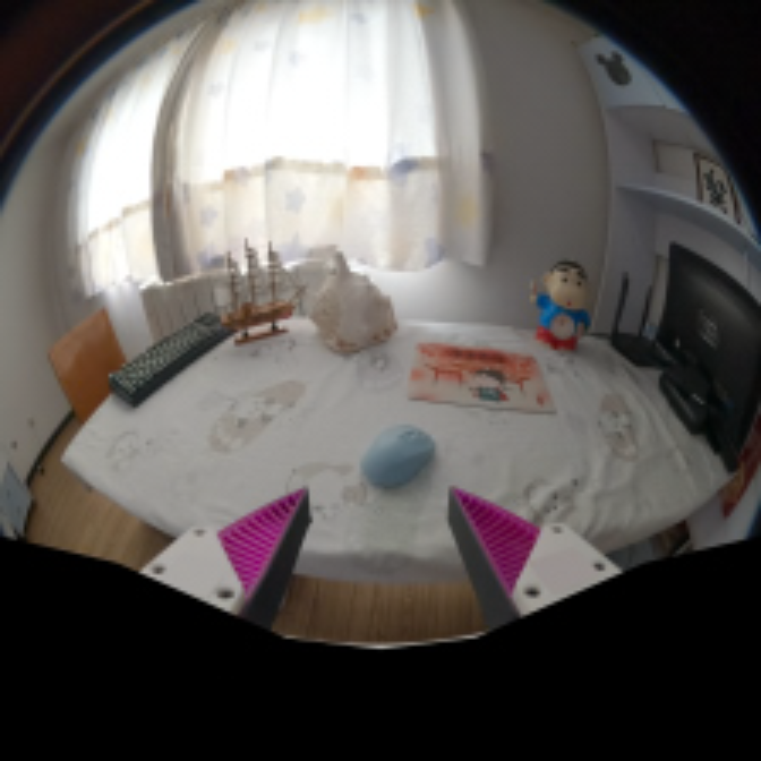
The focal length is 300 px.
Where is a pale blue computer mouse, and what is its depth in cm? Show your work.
Location: (399, 456)
Opposite edges: (370, 482), (420, 431)
Apparent size = √((420 - 370)² + (482 - 431)²) = 71 px
Physical size ≈ 8.7 cm
Depth = focal length × physical size / apparent size = 300 × 8.7 / 71 = 36.8 cm
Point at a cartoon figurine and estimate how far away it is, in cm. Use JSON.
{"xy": [565, 317], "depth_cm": 57.9}
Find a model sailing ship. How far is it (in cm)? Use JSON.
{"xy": [256, 297], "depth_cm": 60.5}
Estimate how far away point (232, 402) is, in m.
0.453
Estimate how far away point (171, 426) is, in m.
0.387
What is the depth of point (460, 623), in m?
0.729
